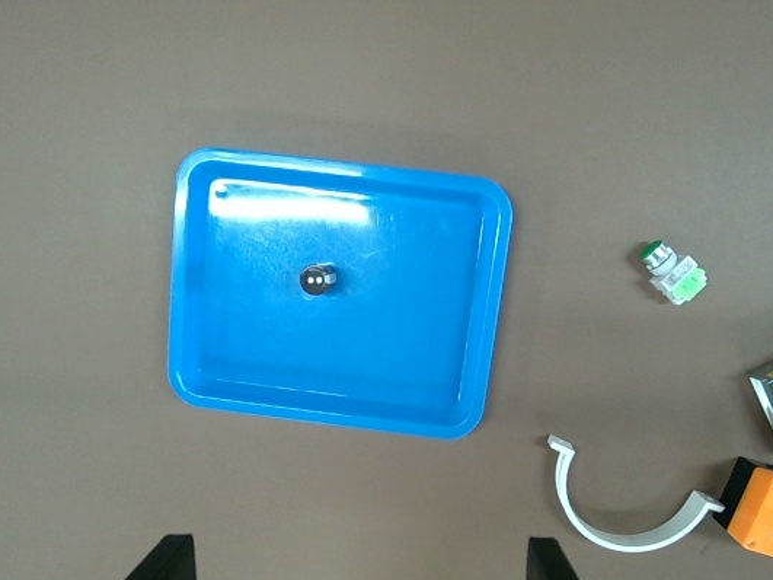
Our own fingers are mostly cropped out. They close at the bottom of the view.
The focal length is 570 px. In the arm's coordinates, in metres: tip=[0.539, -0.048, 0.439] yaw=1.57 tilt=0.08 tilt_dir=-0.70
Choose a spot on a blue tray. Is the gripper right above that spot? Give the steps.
Blue tray: at (386, 350)
Going straight down, the gripper lands at: (408, 352)
Gap right in the picture ≈ -0.023 m
Gap up in the picture ≈ 0.002 m
Picture right, in the arm's axes = (cos(yaw), sin(yaw)) = (cos(1.57), sin(1.57)) = (0.001, 1.000)
Picture up, in the arm's axes = (-sin(yaw), cos(yaw)) = (-1.000, 0.001)
Move = gap right · picture right + gap up · picture up = -0.023 · (0.001, 1.000) + 0.002 · (-1.000, 0.001) = (-0.002, -0.023) m
Goal = tip + move = (0.539, -0.048) + (-0.002, -0.023) = (0.537, -0.071) m
Distance to move = √((-0.002)² + (-0.023)²) = 0.023 m
Lined up (within 0.02 m)? 0.023 ≥ 0.02, so no
